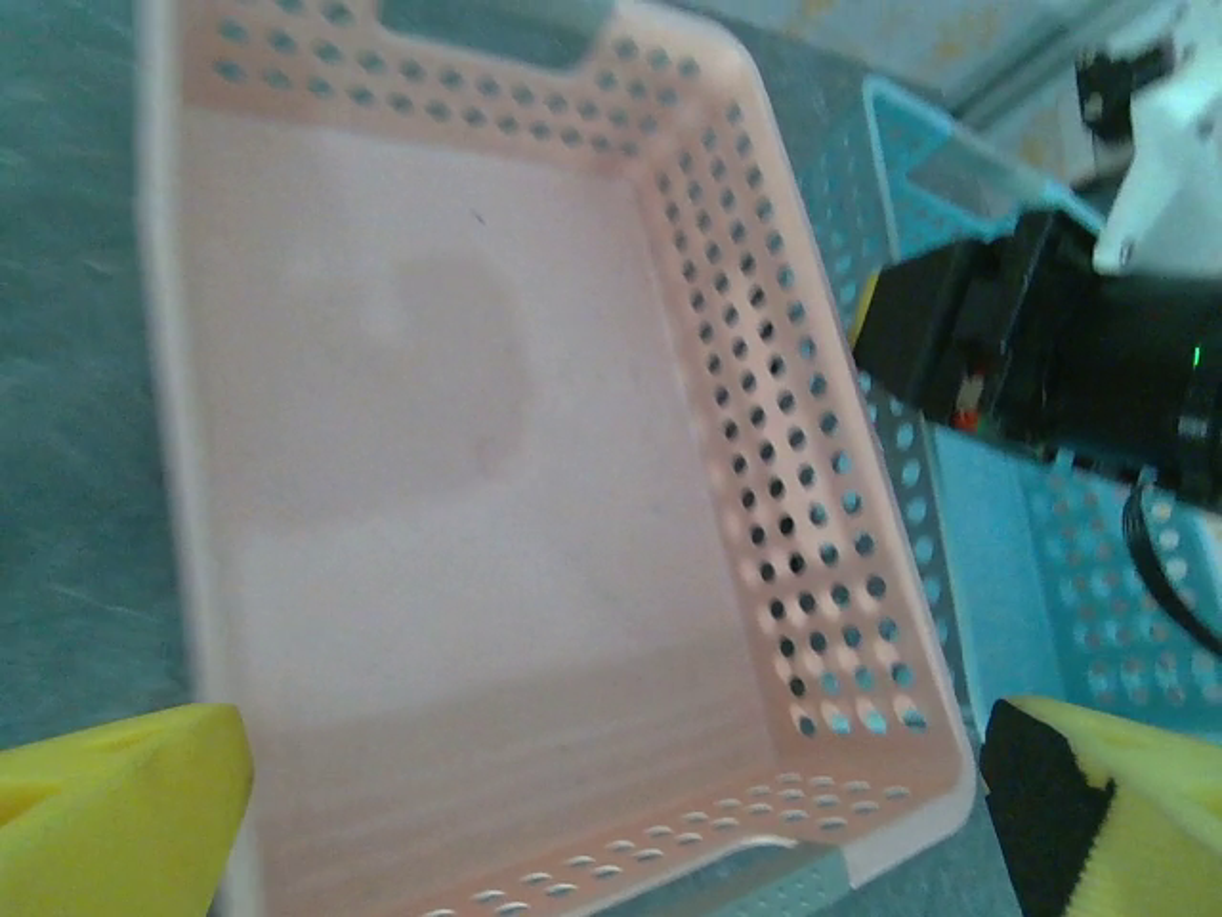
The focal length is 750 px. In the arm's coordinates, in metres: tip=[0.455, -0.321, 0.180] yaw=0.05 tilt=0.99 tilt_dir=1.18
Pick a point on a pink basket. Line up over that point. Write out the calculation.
Pink basket: at (558, 610)
Going straight down, the gripper lands at: (324, 765)
Error right in the picture ≈ 0.074 m
Error up in the picture ≈ 0.052 m
Picture right, in the arm's axes = (cos(yaw), sin(yaw)) = (cos(0.05), sin(0.05)) = (0.999, 0.050)
Picture up, in the arm's axes = (-sin(yaw), cos(yaw)) = (-0.050, 0.999)
Move = error right × picture right + error up × picture up = 0.074 × (0.999, 0.050) + 0.052 × (-0.050, 0.999) = (0.071, 0.056) m
New position = tip + move = (0.455, -0.321) + (0.071, 0.056) = (0.526, -0.265) m
Distance to move = √(0.071² + 0.056²) = 0.090 m
Already lined up (within 0.02 m)? 0.090 ≥ 0.02, so no
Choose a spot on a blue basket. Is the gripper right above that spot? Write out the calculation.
Blue basket: at (1058, 619)
Going straight down, the gripper lands at: (324, 765)
Error right in the picture ≈ 0.379 m
Error up in the picture ≈ 0.077 m
Picture right, in the arm's axes = (cos(yaw), sin(yaw)) = (cos(0.05), sin(0.05)) = (0.999, 0.050)
Picture up, in the arm's axes = (-sin(yaw), cos(yaw)) = (-0.050, 0.999)
Move = error right × picture right + error up × picture up = 0.379 × (0.999, 0.050) + 0.077 × (-0.050, 0.999) = (0.375, 0.096) m
New position = tip + move = (0.455, -0.321) + (0.375, 0.096) = (0.830, -0.225) m
Distance to move = √(0.375² + 0.096²) = 0.387 m
Lined up (within 0.02 m)? 0.387 ≥ 0.02, so no
